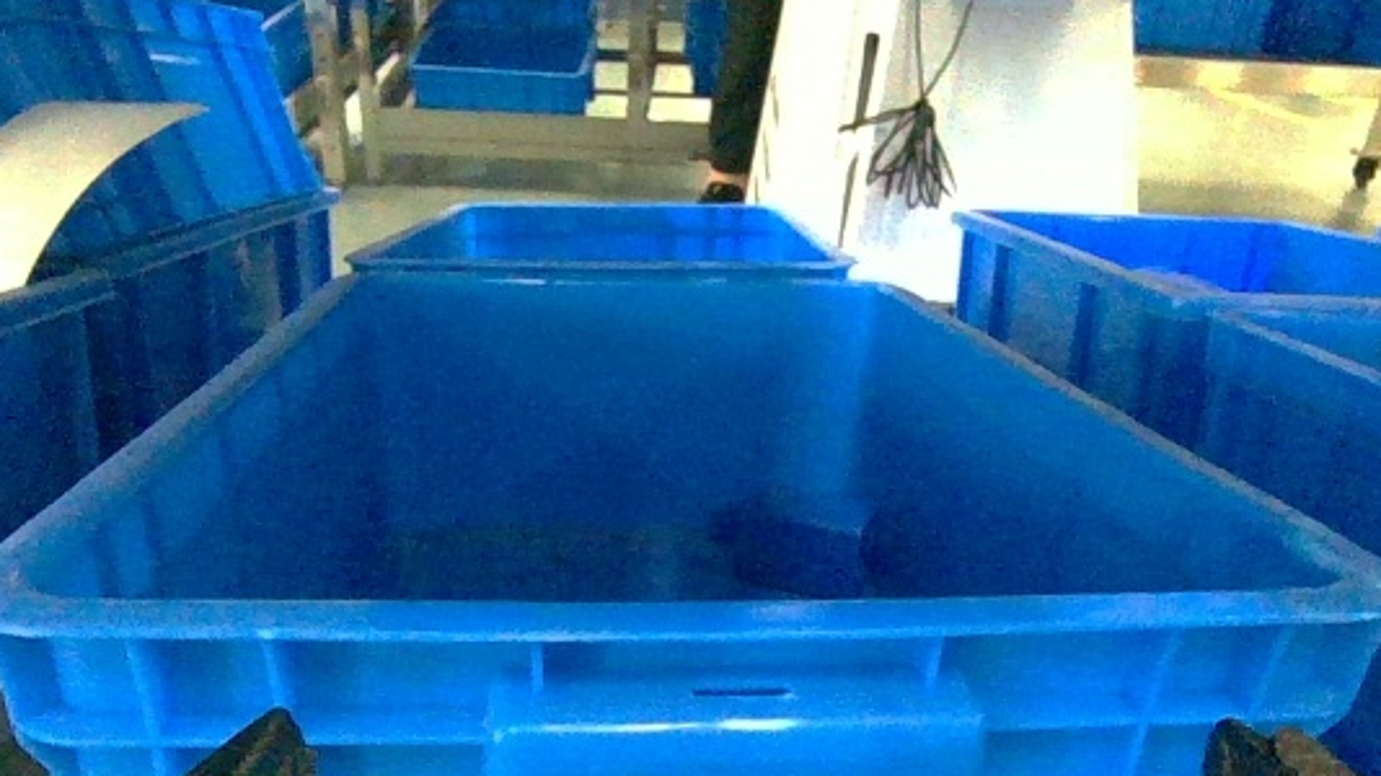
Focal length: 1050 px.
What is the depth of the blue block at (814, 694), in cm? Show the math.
Physical span ≈ 29.0 cm
Endpoints: (6, 694), (1351, 694)
Span in pixels = 1351 − 6 = 1345 px
Depth = focal length × physical span / span in pixels = 1050 × 29.0 / 1345 = 22.6 cm
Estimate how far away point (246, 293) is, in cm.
80.3
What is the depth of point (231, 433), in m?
0.346
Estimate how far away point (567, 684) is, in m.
0.214
